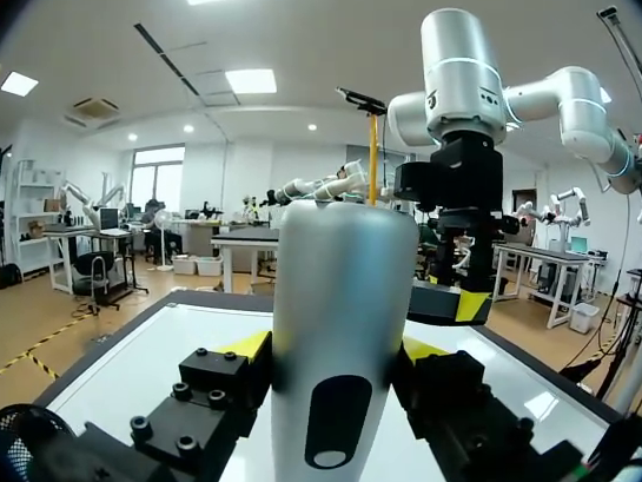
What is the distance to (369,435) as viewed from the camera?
0.272 ft

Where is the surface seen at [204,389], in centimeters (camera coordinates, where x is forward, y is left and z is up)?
(6.6, 4.0, -4.9)

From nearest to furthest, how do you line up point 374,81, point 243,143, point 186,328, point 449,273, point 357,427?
point 357,427
point 449,273
point 186,328
point 374,81
point 243,143

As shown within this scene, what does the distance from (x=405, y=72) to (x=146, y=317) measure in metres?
3.073

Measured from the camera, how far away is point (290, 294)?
0.083 meters

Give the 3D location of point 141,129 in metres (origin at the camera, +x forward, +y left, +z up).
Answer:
(3.449, 3.405, 2.123)

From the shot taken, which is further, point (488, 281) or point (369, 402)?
point (488, 281)

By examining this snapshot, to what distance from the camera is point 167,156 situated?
476.4cm

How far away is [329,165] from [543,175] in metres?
5.079

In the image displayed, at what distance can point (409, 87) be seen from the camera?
8.499 ft

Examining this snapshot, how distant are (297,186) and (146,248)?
4117mm

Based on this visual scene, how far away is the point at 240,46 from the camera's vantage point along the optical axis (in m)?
1.840

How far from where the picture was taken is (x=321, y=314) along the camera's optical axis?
0.256ft

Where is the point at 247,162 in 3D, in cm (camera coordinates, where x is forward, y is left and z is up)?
(487.8, 153.4, 164.9)

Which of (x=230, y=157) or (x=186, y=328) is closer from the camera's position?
(x=186, y=328)

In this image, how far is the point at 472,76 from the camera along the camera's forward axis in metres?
0.179

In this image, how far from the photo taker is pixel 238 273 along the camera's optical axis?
3.583 m

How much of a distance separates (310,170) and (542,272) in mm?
4635

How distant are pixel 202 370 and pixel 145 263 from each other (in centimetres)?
490.2

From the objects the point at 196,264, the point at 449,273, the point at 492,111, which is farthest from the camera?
the point at 196,264

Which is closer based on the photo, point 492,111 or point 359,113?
point 492,111

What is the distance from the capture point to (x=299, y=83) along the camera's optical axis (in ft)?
8.952

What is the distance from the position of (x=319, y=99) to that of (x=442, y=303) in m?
3.680
